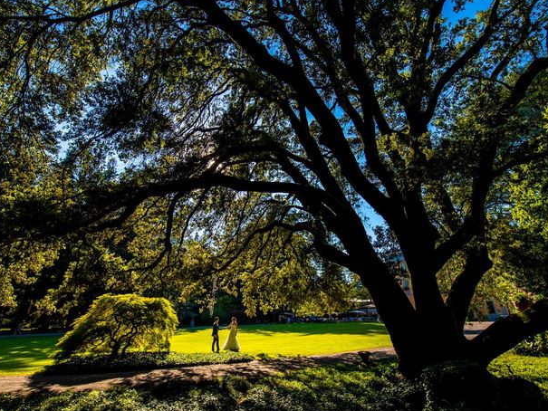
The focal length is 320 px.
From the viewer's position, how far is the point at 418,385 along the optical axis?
6.45m

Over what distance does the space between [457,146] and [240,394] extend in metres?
7.92

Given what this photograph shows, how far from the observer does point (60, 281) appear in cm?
2997

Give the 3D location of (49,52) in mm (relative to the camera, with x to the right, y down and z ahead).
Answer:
(-6734, -4578, 9577)

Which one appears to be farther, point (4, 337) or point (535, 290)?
point (4, 337)

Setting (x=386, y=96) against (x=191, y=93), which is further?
(x=191, y=93)

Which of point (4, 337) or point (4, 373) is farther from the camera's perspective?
point (4, 337)

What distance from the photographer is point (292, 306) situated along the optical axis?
13306 mm

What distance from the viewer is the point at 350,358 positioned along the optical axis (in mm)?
14536

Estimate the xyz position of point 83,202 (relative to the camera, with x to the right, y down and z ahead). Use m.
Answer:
(-4.15, -0.07, 6.96)

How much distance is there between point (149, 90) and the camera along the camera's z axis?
9.52 metres

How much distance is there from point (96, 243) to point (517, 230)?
1476 centimetres

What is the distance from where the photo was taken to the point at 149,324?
545 inches

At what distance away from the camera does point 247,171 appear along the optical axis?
431 inches

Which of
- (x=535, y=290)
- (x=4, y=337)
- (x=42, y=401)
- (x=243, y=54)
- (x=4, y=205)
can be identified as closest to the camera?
(x=4, y=205)

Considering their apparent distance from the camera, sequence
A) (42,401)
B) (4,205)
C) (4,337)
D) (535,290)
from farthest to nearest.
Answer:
(4,337)
(535,290)
(42,401)
(4,205)

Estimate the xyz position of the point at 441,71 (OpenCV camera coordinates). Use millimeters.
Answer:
(4581, -3652, 8617)

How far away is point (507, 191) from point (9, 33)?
16408 millimetres

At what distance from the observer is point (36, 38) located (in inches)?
335

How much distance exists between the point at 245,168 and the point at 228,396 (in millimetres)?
6641

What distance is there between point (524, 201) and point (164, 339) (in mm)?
16860

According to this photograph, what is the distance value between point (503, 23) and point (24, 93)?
12.6 metres

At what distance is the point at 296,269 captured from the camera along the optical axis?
12.8 m
